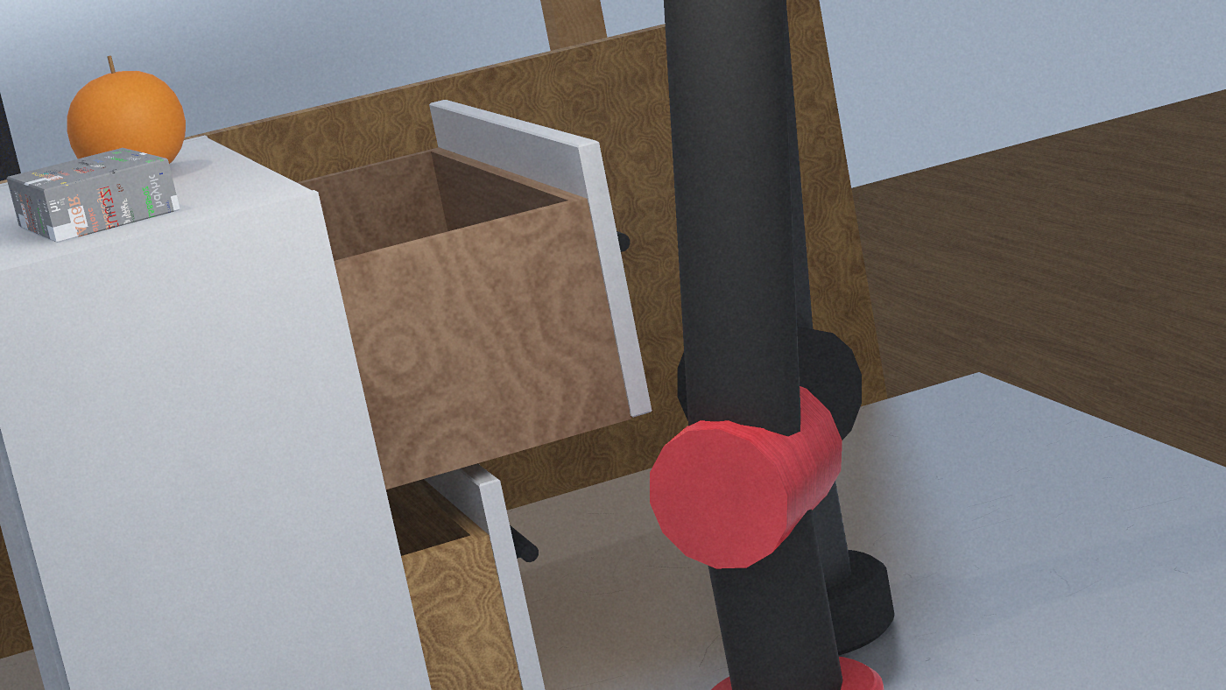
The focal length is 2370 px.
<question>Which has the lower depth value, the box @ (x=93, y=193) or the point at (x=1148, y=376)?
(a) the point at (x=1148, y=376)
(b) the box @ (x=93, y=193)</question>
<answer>b</answer>
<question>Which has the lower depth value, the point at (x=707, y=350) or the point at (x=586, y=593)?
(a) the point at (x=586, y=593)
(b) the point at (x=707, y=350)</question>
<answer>b</answer>
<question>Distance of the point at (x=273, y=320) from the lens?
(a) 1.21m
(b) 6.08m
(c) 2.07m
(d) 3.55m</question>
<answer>a</answer>
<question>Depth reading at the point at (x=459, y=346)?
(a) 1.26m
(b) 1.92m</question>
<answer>a</answer>
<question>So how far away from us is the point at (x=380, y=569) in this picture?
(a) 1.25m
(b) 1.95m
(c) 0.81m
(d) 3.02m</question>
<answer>a</answer>
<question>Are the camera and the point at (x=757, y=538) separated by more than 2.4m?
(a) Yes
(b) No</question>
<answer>b</answer>
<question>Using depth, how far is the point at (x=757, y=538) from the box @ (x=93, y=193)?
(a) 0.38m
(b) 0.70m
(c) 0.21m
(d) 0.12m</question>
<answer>a</answer>
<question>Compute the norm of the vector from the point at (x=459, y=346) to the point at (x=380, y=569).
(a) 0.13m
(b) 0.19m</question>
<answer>a</answer>
